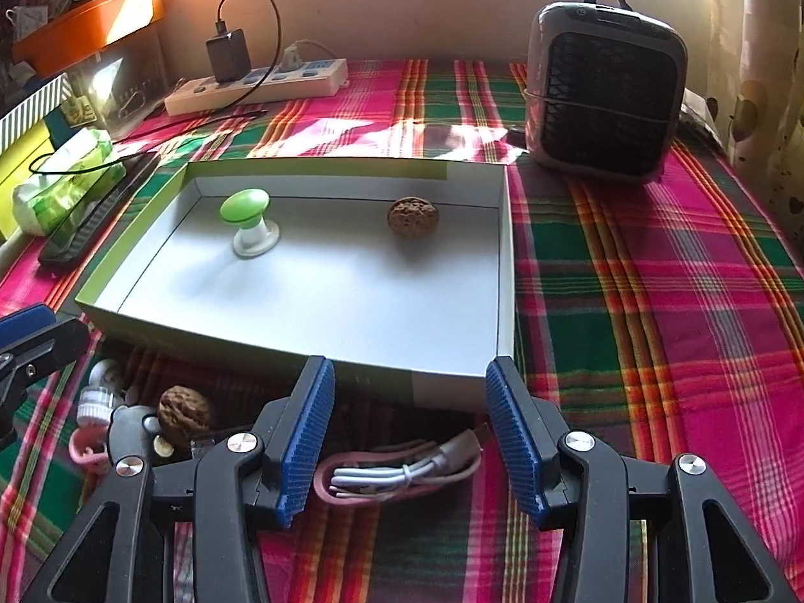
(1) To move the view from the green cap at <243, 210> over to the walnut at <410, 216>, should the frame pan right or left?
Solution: Right
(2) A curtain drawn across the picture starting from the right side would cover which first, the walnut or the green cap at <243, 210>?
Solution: The walnut
